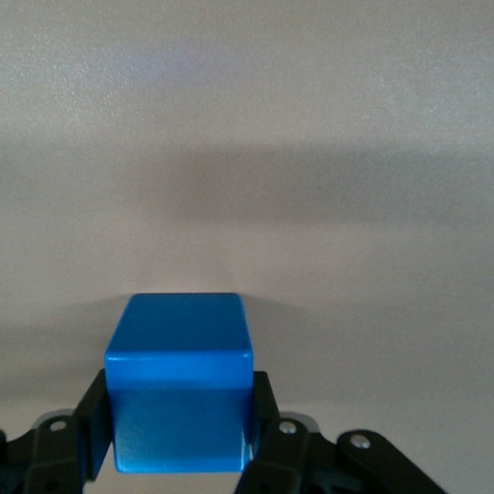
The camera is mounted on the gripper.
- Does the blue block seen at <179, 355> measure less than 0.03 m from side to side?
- no
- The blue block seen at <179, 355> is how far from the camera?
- Looks like 0.131 m.
